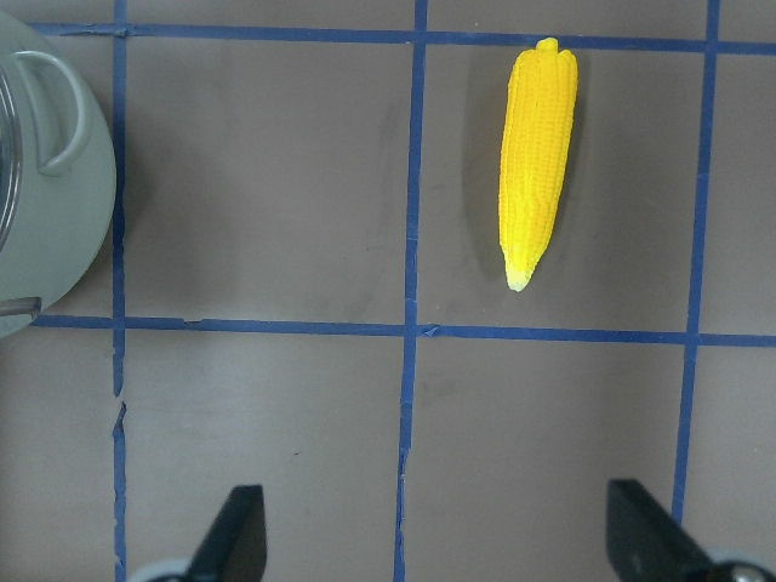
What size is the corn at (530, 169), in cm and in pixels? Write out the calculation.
Real span ≈ 18.9 cm
Edges: (513, 289), (549, 37)
Span in the image = √((549 - 513)² + (289 - 37)²) = 255 px
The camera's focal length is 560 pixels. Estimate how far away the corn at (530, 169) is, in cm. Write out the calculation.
Distance = focal length · real span / span in the image = 560 · 18.9 / 255 = 41.5 cm
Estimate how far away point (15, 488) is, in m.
0.481
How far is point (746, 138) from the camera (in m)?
0.453
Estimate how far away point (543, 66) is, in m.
0.406
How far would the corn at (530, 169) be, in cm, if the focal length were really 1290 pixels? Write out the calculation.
Distance = focal length · real span / span in the image = 1290 · 18.9 / 255 = 95.6 cm
